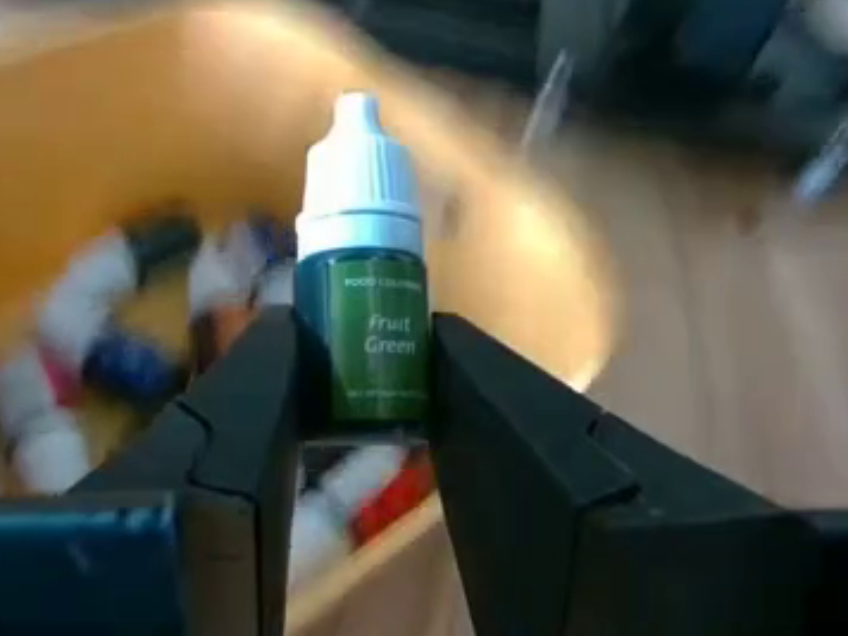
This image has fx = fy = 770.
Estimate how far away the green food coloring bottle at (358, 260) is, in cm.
10.4
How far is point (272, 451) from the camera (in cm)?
7.2
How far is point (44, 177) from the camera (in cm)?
20.8
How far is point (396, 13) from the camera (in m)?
0.348
